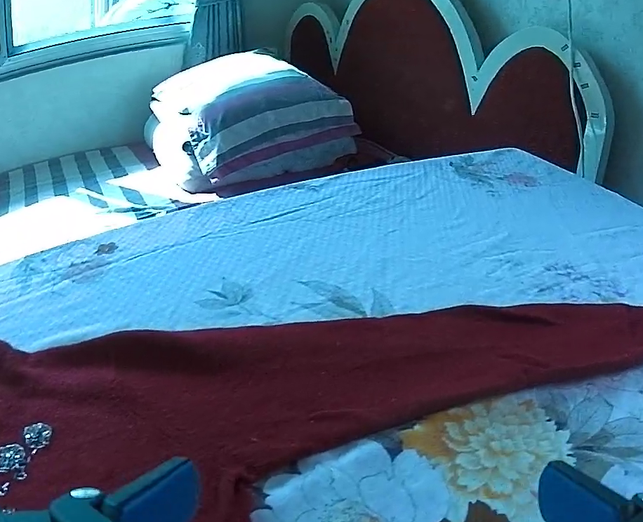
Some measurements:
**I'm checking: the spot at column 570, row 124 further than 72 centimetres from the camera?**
Yes.

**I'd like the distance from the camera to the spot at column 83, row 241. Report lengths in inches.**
It's about 24.2 inches away.

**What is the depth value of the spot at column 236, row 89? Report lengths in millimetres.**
About 1461 millimetres.

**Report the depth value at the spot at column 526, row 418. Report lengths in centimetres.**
Looks like 34.0 centimetres.

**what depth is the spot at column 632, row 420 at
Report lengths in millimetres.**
Around 333 millimetres.

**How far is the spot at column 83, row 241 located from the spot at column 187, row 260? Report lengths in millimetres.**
roughly 169 millimetres

